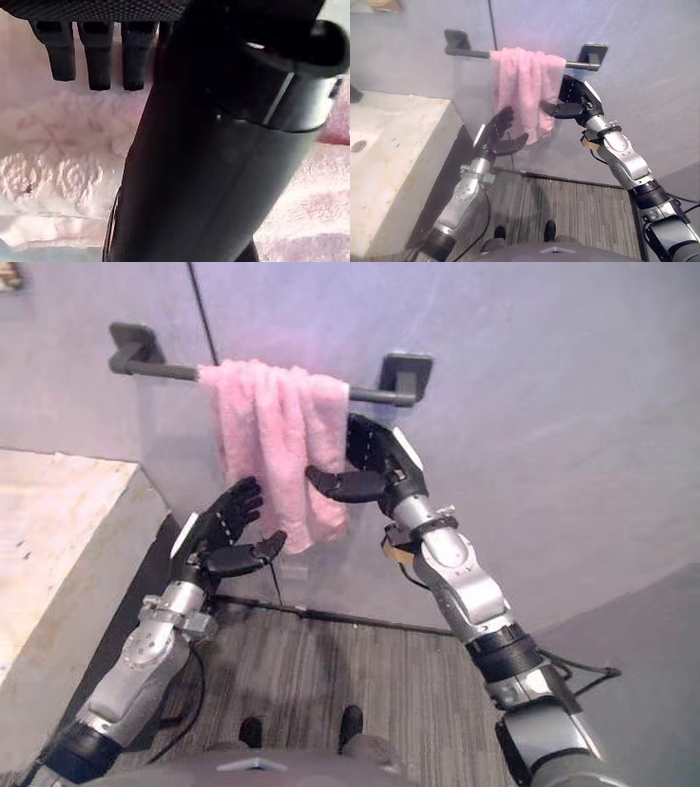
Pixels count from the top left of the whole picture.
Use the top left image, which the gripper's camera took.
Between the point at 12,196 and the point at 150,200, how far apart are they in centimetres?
15.3

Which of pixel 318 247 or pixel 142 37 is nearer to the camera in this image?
pixel 142 37

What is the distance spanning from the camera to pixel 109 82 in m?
0.183

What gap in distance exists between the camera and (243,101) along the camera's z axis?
0.049 meters

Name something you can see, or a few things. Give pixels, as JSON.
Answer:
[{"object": "towel", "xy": [45, 165]}]

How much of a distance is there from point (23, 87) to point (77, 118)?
0.156 ft

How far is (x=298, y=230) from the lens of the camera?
0.222m

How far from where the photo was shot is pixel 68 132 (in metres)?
0.191

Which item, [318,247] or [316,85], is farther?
[318,247]

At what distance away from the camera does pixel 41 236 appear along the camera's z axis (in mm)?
237

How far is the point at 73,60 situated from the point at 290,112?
0.128 m

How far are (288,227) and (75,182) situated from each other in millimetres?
149

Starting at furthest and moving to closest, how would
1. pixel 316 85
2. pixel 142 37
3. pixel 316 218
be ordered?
pixel 316 218
pixel 142 37
pixel 316 85

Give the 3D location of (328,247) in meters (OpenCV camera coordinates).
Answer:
(0.112, 0.085, 0.240)

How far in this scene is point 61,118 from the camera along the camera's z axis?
19.3 centimetres

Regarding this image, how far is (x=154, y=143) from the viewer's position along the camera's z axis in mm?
62

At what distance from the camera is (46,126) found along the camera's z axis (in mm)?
192

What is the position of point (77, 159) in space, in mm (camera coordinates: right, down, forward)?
(-62, 18, 183)
